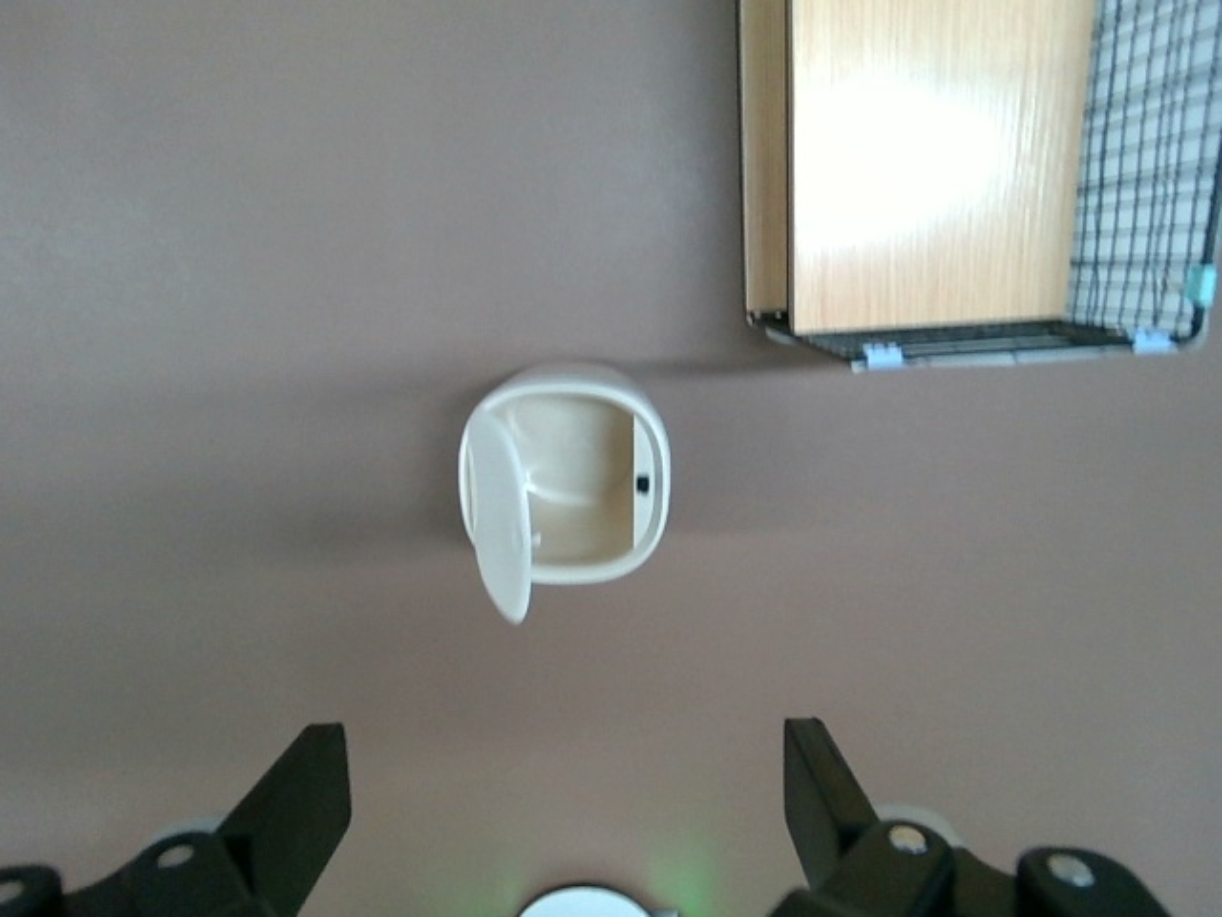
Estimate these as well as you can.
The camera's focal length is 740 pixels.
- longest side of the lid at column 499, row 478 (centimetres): 12.6
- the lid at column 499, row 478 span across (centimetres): 3.7
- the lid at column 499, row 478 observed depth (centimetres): 45.7
